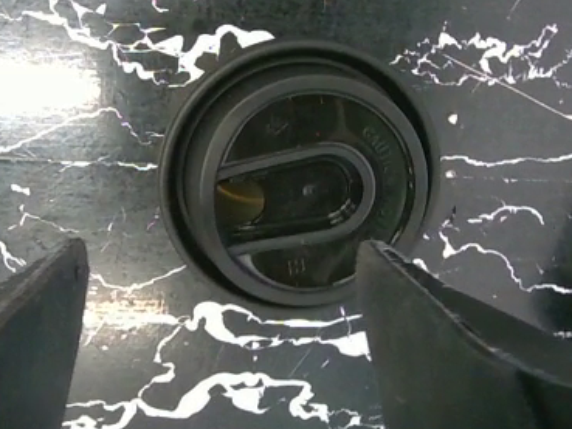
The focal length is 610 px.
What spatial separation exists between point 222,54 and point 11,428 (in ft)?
0.654

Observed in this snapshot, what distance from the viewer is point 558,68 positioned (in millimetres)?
295

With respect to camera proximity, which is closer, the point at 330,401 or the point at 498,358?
the point at 498,358

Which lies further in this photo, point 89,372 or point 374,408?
point 374,408

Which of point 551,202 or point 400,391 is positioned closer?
point 400,391

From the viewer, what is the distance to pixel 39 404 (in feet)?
0.348

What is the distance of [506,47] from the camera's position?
0.940 feet

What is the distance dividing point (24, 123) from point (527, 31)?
23.3cm

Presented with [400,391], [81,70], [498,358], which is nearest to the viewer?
[498,358]

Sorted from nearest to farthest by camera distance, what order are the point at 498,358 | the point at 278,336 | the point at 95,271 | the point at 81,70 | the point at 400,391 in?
the point at 498,358 → the point at 400,391 → the point at 81,70 → the point at 95,271 → the point at 278,336

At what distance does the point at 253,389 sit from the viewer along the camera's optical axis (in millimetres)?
317

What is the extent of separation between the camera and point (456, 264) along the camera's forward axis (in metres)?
0.316

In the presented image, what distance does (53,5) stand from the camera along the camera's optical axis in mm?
242

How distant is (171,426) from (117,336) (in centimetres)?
5.8

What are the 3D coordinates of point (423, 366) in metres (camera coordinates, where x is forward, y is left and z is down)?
(0.102, -0.022, 0.024)

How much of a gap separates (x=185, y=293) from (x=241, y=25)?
0.422 ft

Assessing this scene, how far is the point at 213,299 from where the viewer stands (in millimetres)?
297

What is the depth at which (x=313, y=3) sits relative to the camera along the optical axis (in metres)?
0.263

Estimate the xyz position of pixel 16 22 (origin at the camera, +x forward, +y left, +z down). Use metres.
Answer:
(0.241, 0.114, -0.081)

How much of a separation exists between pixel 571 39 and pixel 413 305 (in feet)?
0.778

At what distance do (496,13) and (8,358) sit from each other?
262mm

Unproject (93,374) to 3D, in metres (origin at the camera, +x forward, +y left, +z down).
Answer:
(0.297, 0.095, 0.079)

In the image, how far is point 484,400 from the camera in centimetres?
8.0
